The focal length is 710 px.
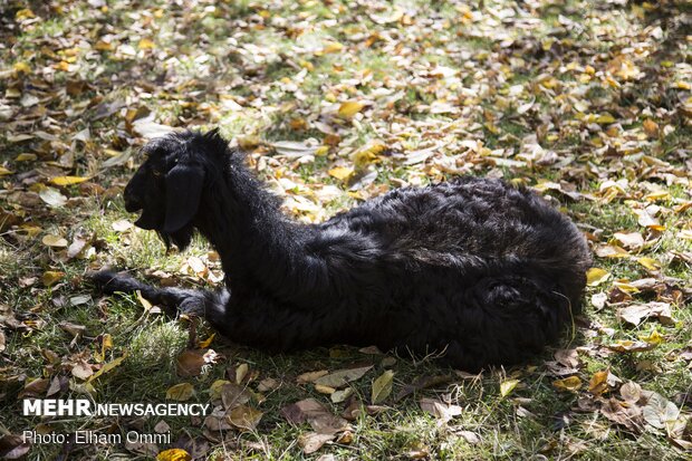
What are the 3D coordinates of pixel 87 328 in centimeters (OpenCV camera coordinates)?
(-142, 54, 389)

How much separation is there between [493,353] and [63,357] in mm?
2209

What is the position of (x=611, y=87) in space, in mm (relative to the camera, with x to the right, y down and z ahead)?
(2445, -1318, 6523)

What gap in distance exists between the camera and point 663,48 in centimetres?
724

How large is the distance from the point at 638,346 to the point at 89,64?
5.70 meters

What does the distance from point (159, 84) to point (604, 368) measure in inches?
190

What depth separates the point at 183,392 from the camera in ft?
11.5

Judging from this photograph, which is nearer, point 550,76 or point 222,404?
point 222,404

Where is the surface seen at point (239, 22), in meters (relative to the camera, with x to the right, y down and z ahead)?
(-1.21, -2.36, 8.05)

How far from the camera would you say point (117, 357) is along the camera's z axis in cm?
368

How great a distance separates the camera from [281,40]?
7777mm

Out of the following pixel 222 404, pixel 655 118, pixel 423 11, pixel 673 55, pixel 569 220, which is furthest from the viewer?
pixel 423 11

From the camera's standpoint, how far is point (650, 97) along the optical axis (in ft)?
20.6

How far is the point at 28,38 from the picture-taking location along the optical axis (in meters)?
7.28

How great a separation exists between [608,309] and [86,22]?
6335 millimetres

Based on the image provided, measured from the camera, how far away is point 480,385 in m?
3.46

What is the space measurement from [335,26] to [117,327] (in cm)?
519

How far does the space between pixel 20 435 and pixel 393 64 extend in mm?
5267

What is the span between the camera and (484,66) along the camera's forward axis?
7.18 metres

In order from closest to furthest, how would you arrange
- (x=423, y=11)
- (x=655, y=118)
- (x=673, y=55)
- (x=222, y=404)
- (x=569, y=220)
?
(x=222, y=404) < (x=569, y=220) < (x=655, y=118) < (x=673, y=55) < (x=423, y=11)

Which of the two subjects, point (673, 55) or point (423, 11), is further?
point (423, 11)

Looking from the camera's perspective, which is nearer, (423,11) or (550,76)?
(550,76)

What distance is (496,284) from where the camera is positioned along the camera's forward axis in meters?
3.59
